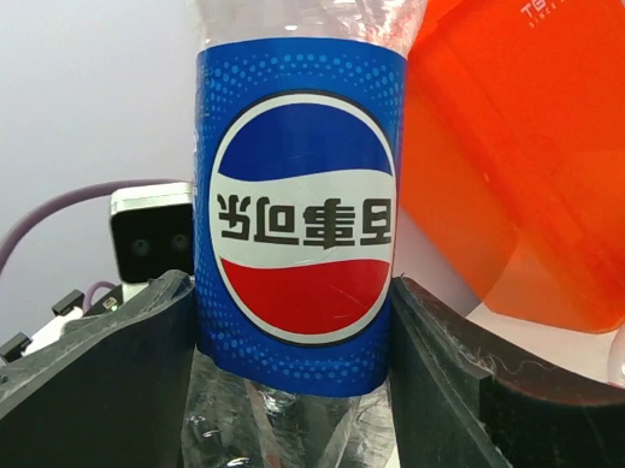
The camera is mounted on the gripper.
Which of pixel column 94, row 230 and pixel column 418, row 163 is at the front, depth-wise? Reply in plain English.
Comparing pixel column 94, row 230 with pixel column 418, row 163, the nearer to the camera is pixel column 418, row 163.
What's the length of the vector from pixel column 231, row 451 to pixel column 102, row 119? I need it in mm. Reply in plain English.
As the crow flies, pixel column 231, row 451 to pixel column 102, row 119 is 625mm.
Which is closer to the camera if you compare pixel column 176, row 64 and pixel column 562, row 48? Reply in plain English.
When pixel column 176, row 64 and pixel column 562, row 48 are compared by distance to the camera, the closer is pixel column 562, row 48.
